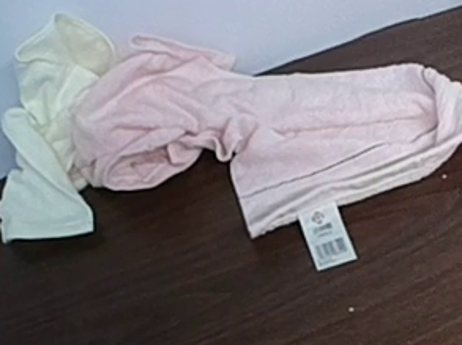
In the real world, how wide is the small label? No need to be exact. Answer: 3 cm.
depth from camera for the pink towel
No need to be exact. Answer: 42 cm.
